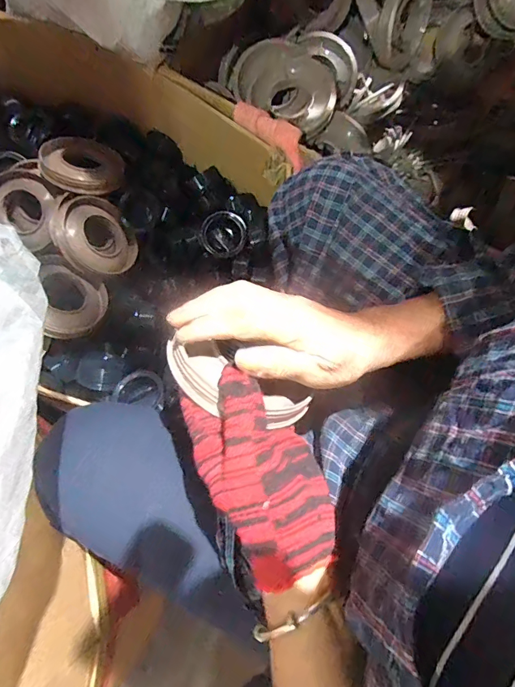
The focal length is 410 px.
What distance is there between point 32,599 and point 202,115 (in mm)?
607

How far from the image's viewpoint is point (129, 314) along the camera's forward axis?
25.20 inches

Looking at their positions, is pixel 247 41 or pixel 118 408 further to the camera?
pixel 247 41

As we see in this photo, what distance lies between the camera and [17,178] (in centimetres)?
63.7

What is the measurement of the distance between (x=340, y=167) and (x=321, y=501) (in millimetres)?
362

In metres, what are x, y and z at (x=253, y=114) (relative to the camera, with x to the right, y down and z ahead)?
(-0.005, -0.310, 0.558)

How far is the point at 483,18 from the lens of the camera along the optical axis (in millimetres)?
683

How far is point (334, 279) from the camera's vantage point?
457 millimetres

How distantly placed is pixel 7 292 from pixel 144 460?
7.04 inches

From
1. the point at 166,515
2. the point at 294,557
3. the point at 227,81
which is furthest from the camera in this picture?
the point at 227,81

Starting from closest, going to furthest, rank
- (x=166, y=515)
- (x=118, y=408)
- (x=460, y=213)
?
1. (x=166, y=515)
2. (x=118, y=408)
3. (x=460, y=213)

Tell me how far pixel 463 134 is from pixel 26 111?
76.9 cm

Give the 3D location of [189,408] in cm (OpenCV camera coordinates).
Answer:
(-5.0, 4.7, 30.2)

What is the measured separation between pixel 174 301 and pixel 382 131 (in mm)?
508

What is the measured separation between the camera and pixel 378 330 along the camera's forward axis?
327 mm

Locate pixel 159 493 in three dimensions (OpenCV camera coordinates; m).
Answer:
(-0.082, 0.126, 0.346)

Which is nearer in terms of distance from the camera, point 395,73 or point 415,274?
point 415,274

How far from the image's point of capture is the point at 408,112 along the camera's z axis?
74.3cm

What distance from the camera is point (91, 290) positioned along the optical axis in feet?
2.066

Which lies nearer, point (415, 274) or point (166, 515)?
point (166, 515)

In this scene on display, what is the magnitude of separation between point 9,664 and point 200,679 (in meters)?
0.548

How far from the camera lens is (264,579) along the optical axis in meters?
0.251

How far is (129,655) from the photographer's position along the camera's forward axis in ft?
2.241
